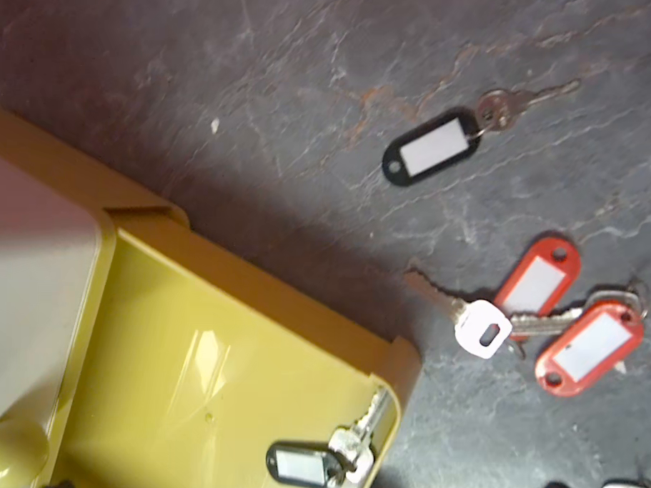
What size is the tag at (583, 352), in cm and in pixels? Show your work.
Real size ~ 4.9 cm
Edge pixels: (544, 388), (632, 309)
Size in the image = sqrt((632 - 544)**2 + (388 - 309)**2) = 118 px
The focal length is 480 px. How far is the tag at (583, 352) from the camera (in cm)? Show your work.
Depth = focal length * real size / size in the image = 480 * 4.9 / 118 = 19.9 cm
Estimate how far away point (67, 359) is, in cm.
23.9
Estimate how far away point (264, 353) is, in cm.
28.0
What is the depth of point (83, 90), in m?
0.327
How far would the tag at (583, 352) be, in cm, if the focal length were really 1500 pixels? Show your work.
Depth = focal length * real size / size in the image = 1500 * 4.9 / 118 = 62.3 cm
